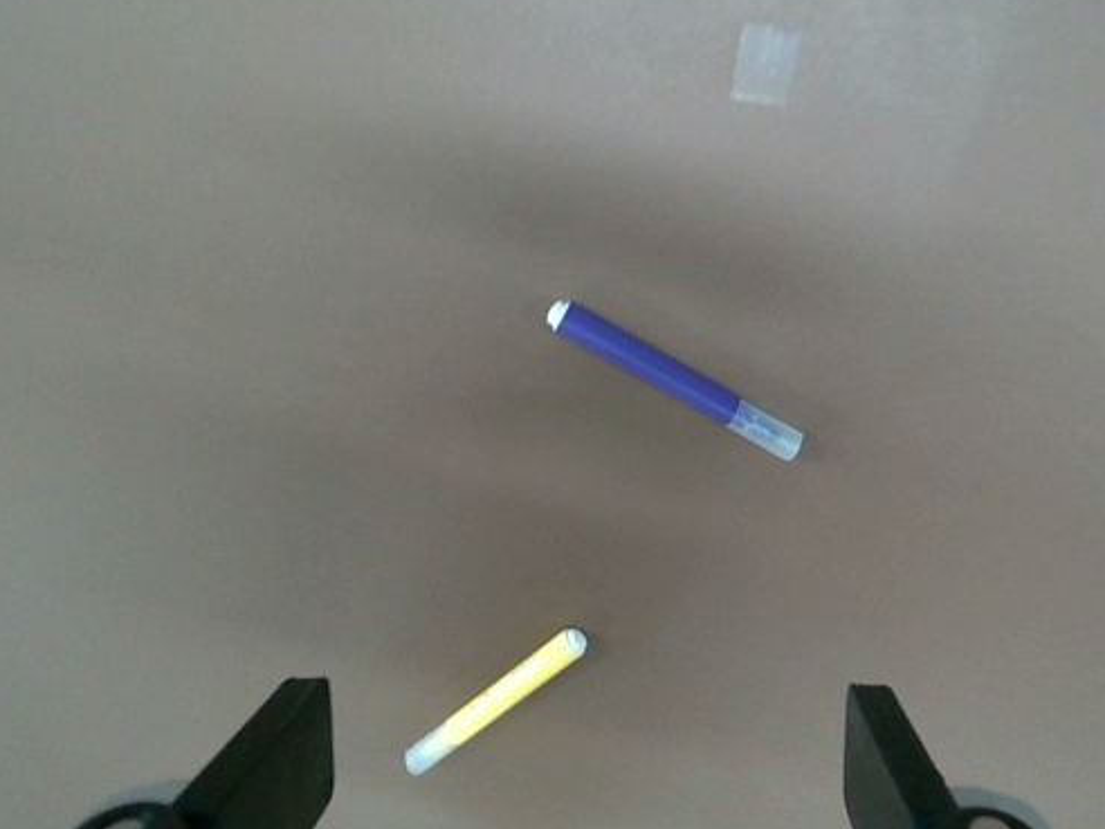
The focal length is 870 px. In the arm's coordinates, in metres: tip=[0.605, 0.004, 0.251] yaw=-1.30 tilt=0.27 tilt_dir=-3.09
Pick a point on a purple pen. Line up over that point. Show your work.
Purple pen: at (573, 320)
Spot straight below the gripper: (657, 318)
Offset right in the picture ~ -0.037 m
Offset up in the picture ~ 0.000 m
Picture right, in the arm's axes = (cos(yaw), sin(yaw)) = (cos(-1.30), sin(-1.30)) = (0.267, -0.964)
Picture up, in the arm's axes = (-sin(yaw), cos(yaw)) = (0.964, 0.267)
Move = offset right * picture right + offset up * picture up = -0.037 * (0.267, -0.964) + 0.000 * (0.964, 0.267) = (-0.010, 0.036) m
New position = tip + move = (0.605, 0.004) + (-0.010, 0.036) = (0.595, 0.040) m
Distance to move = sqrt((-0.010)**2 + 0.036**2) = 0.037 m
Lined up already (within 0.02 m)? 0.037 >= 0.02, so no
